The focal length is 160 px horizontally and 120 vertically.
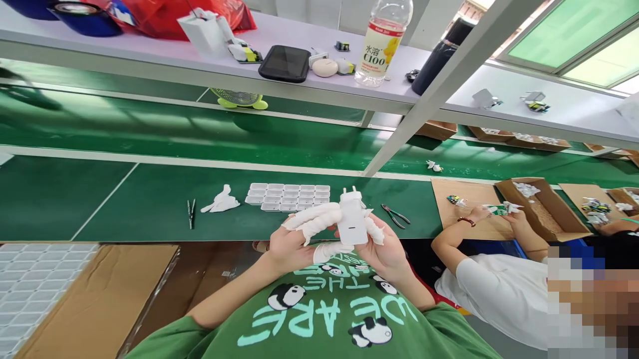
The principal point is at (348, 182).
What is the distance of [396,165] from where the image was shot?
82.9 centimetres

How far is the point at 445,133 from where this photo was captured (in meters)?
0.954

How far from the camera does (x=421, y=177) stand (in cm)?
81.5

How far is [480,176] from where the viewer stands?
920 mm

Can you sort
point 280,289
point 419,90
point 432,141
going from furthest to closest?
point 432,141, point 419,90, point 280,289

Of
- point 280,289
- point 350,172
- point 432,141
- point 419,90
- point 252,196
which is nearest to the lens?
point 280,289

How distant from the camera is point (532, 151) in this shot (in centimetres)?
117.5

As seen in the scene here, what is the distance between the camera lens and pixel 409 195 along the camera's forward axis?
0.738 meters

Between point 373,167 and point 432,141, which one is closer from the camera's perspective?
point 373,167

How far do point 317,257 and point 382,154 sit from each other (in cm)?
47.7

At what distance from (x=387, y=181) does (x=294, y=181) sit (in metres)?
0.419

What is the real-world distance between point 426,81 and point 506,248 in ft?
3.923

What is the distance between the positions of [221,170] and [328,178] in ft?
1.335

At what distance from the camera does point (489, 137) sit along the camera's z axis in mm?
1064

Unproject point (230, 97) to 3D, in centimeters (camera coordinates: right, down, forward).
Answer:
(-56.2, -53.5, 74.1)

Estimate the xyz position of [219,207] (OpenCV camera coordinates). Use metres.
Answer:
(-0.465, 0.120, 0.560)

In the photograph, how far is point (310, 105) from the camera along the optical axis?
0.899 m

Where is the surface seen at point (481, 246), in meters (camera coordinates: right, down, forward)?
(0.707, 0.456, 0.828)

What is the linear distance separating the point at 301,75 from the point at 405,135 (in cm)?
30.6

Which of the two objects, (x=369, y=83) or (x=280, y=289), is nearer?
(x=280, y=289)

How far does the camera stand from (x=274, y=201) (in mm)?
565

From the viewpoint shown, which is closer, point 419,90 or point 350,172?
point 419,90

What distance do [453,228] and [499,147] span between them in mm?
1063
